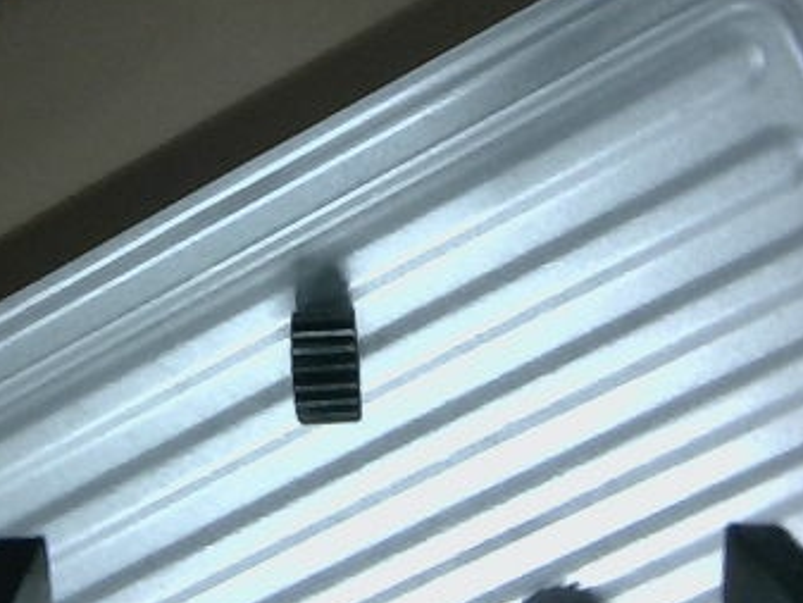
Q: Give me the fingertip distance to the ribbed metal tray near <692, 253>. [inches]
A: 3.5 in
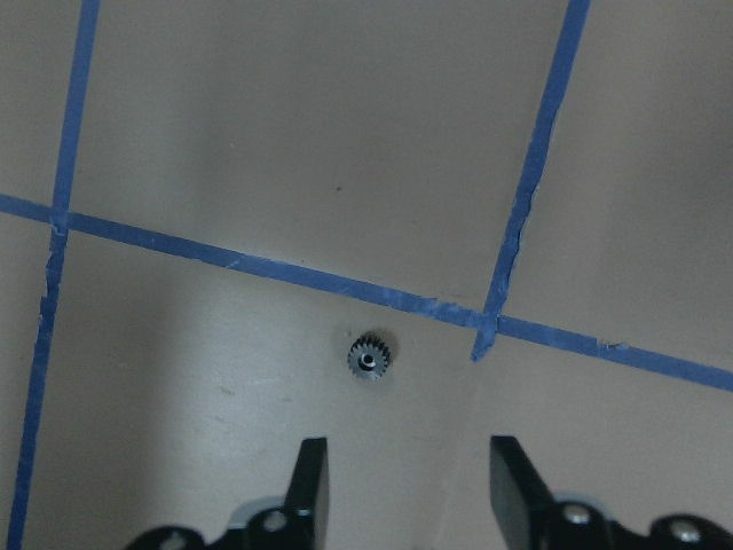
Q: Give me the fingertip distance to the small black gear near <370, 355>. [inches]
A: 4.9 in
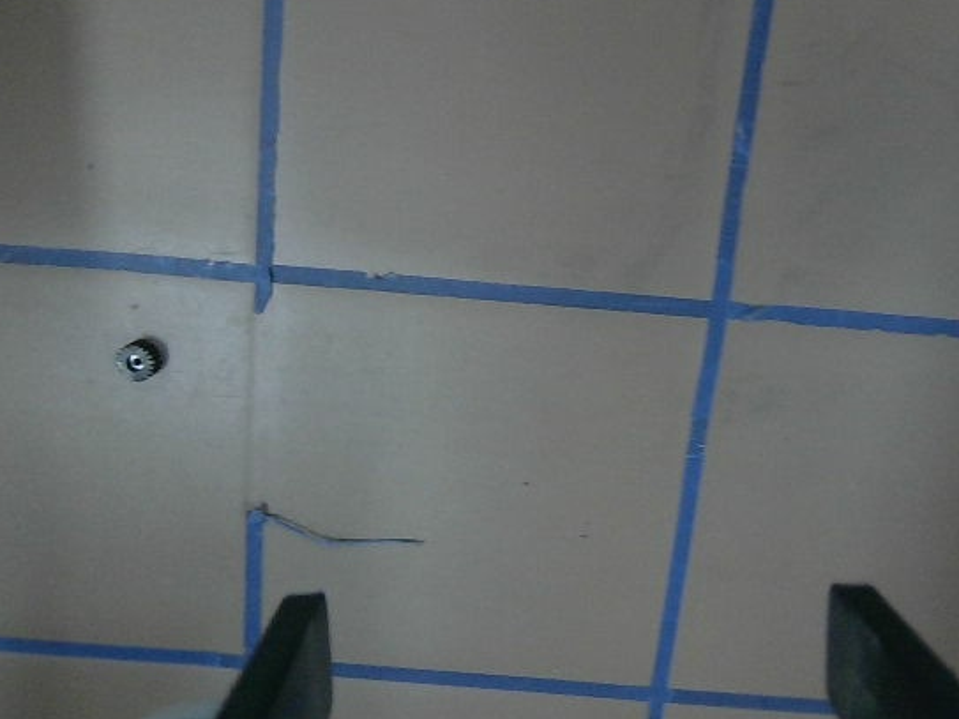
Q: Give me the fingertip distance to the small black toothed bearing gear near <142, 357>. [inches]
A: 14.1 in
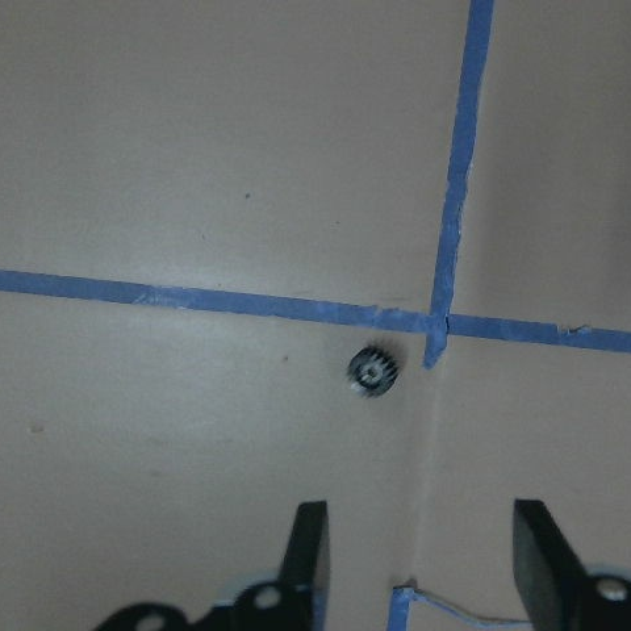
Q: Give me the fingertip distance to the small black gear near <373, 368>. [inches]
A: 5.2 in
